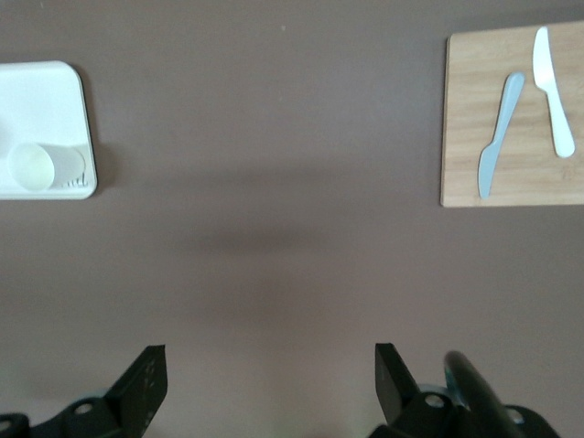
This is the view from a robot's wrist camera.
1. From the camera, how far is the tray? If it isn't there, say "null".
23.1 inches.
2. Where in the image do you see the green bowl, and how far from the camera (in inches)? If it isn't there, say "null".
null
